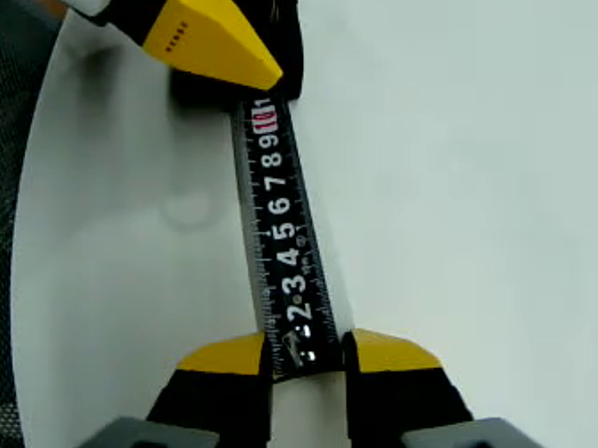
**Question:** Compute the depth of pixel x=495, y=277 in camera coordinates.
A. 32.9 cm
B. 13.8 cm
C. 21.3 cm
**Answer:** B

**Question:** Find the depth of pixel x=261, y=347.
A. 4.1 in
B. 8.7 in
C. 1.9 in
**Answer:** A

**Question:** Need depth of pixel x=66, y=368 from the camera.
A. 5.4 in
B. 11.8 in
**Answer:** A

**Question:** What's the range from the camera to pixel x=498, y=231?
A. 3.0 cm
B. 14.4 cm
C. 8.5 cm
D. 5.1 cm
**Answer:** B

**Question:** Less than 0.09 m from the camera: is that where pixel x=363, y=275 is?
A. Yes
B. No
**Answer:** B

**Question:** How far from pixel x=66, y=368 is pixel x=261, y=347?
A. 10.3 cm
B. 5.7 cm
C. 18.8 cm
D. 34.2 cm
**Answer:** A

